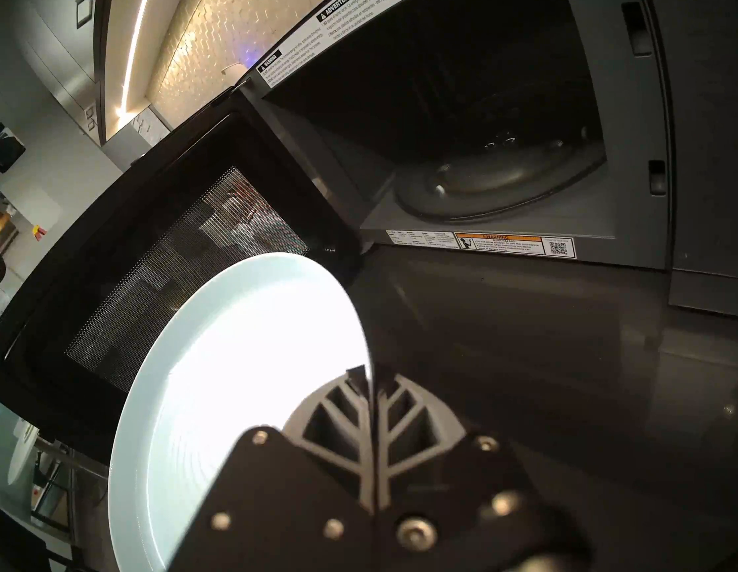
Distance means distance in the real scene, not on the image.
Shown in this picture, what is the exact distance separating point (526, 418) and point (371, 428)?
21.4cm

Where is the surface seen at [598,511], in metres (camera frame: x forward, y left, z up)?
(0.177, -0.152, -0.150)

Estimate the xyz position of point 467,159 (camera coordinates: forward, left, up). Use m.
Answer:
(0.440, -0.137, 0.178)

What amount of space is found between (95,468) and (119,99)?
287.0cm

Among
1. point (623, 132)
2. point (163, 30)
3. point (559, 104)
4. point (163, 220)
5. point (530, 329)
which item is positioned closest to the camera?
point (623, 132)

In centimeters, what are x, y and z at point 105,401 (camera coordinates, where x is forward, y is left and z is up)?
(28.6, 26.8, -11.8)

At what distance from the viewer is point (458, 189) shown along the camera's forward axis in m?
0.404

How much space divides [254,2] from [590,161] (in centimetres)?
84.2

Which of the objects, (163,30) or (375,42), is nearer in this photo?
(375,42)

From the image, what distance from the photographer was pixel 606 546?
15.9cm

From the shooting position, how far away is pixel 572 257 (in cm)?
29.7

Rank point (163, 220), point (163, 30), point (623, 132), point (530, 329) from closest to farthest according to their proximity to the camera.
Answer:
1. point (623, 132)
2. point (530, 329)
3. point (163, 220)
4. point (163, 30)

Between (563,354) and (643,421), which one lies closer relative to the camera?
(643,421)

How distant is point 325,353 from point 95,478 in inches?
139.76

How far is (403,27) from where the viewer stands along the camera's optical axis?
0.504 metres

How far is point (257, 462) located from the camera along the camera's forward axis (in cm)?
6.7

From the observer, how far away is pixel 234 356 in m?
0.189

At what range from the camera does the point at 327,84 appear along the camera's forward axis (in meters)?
0.432

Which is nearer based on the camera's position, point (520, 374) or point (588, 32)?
point (588, 32)

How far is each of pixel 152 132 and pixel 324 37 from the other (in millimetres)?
2216

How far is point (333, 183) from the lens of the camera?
1.520 ft

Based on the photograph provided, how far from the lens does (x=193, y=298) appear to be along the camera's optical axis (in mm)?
193

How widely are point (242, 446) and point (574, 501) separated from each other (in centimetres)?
23.4
